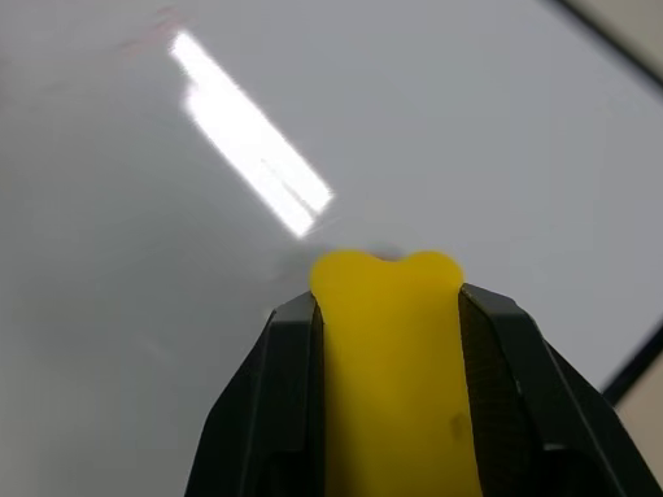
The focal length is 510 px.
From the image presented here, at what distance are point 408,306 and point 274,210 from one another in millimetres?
46

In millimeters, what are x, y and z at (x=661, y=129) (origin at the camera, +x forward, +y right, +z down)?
(129, 84, -30)

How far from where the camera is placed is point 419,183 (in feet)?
0.42

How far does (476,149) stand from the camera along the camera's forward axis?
12.9 centimetres

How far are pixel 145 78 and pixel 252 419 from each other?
10.0cm

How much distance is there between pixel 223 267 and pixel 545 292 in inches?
3.00

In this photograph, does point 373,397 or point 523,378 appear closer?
point 523,378

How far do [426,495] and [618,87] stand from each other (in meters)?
0.11

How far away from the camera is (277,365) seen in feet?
0.24

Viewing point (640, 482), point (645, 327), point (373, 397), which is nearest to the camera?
point (640, 482)

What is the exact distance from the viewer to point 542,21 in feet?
0.45

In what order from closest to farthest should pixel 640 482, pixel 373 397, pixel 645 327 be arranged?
pixel 640 482 → pixel 373 397 → pixel 645 327

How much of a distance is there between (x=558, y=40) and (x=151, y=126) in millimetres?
108

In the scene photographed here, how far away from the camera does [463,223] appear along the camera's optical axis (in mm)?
125

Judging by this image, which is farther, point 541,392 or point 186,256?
point 186,256

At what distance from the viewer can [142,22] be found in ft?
0.44

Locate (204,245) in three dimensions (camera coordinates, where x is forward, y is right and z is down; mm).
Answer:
(123, -30, -1)

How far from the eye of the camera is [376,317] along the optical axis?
9.4 cm

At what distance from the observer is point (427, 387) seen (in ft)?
0.29

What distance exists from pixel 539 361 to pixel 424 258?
3.3cm

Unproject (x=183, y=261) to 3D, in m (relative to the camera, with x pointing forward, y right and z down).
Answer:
(0.122, -0.035, 0.003)

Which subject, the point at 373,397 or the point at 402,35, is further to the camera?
the point at 402,35

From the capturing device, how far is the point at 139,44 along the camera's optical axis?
0.437 ft
